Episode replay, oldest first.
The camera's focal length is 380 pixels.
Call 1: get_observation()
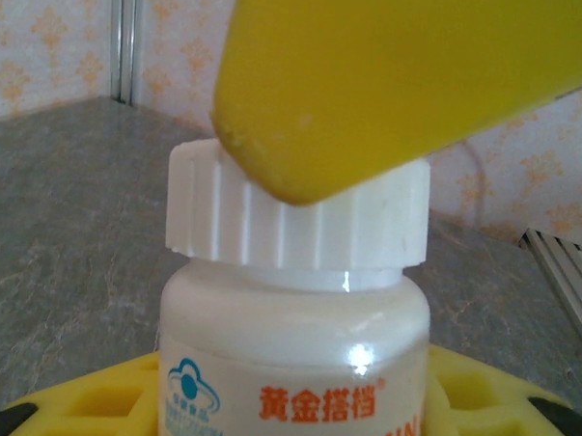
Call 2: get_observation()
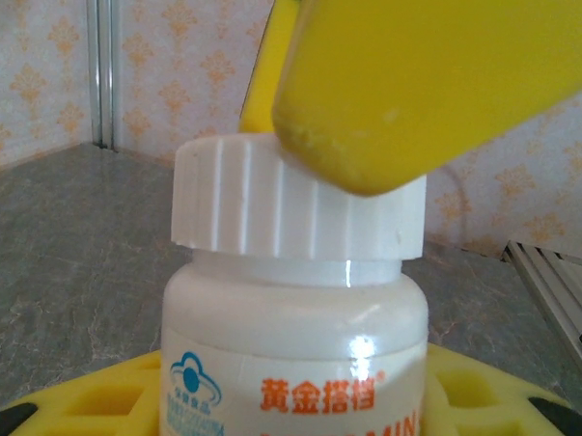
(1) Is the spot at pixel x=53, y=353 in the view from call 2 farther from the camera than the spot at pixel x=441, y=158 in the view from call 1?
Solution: No.
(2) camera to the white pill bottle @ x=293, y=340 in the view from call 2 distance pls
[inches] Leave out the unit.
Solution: 2
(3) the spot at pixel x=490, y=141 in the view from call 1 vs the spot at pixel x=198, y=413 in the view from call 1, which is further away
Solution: spot at pixel x=490, y=141 in the view from call 1
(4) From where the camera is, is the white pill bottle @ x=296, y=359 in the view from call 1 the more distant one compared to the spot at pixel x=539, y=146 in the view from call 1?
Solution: No.
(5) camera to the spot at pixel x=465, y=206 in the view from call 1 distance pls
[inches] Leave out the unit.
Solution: 24
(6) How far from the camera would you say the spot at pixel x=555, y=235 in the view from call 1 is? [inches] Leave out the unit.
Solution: 24
